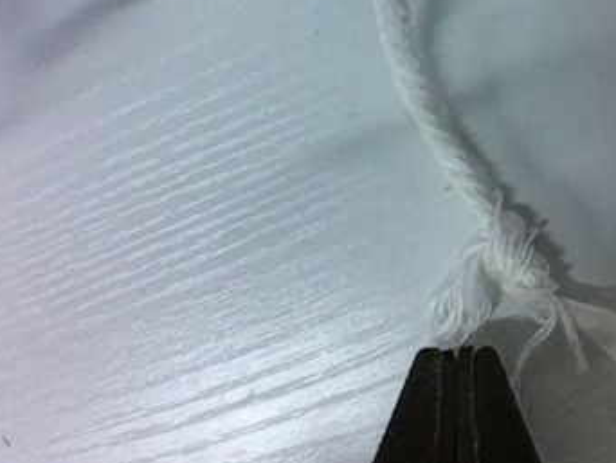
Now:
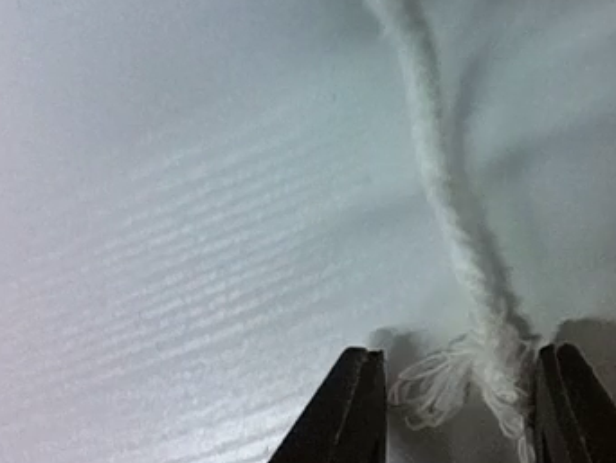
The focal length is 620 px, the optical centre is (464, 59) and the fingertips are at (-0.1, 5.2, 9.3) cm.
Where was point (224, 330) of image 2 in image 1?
[207, 273]
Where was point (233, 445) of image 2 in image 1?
[218, 390]
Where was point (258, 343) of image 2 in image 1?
[242, 285]
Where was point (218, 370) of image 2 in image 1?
[202, 313]
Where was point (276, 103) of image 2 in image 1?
[257, 37]
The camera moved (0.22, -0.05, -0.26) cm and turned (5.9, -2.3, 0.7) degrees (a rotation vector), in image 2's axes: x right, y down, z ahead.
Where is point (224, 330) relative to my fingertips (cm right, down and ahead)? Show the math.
Same point in image 1: (207, 273)
Lens distortion: too large to triangulate
Estimated depth ≈ 9.9 cm
Right of the camera ≈ -4.4 cm
Down from the camera ≈ 4.9 cm
From the fingertips = (right, down, depth) − fingertips = (-4.4, 4.9, 9.9) − (-0.1, 5.2, 9.3) = (-4.3, -0.3, 0.6) cm
Between the fingers? maybe
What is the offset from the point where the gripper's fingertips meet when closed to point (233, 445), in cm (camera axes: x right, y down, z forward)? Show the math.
Same point in image 1: (218, 390)
Lens distortion: too large to triangulate
Estimated depth ≈ 9.1 cm
Right of the camera ≈ -4.1 cm
Down from the camera ≈ 6.9 cm
From the fingertips = (right, down, depth) − fingertips = (-4.1, 6.9, 9.1) − (-0.1, 5.2, 9.3) = (-4.0, 1.7, -0.2) cm
Between the fingers? maybe
